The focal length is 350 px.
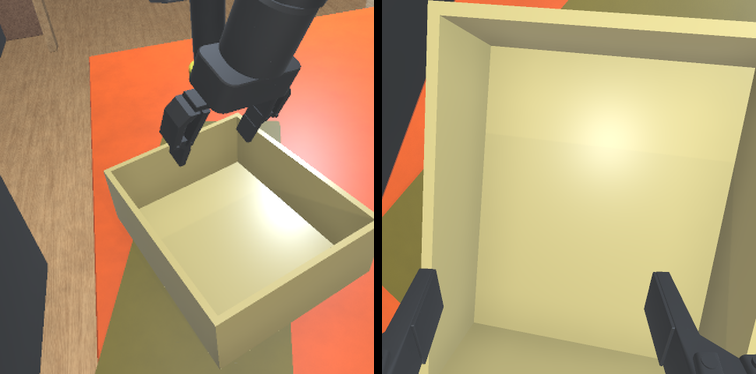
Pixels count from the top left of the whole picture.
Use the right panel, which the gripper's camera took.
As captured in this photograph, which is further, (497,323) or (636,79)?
(497,323)

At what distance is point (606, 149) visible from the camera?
277 mm

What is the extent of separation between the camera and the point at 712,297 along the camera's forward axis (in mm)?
275

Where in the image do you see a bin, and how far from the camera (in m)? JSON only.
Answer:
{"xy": [604, 182], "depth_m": 0.282}

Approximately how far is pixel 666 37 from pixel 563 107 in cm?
10.4

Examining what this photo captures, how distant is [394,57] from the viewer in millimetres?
749

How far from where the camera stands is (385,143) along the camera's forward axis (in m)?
0.875

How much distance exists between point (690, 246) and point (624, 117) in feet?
0.383

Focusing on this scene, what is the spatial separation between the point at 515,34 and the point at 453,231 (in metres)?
0.142

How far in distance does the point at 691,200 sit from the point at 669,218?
2.2cm

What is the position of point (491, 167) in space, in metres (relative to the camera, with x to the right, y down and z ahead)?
(-0.066, -0.017, 0.292)

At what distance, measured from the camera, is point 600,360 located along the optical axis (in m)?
0.295

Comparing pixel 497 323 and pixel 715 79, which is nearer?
pixel 715 79

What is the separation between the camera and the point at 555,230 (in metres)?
0.296

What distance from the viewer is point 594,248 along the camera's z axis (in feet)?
0.966

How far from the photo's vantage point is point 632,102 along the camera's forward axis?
0.879ft

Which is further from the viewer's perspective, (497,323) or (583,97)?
(497,323)

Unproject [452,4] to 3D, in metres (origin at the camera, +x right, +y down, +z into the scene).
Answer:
(-0.064, -0.100, 0.188)
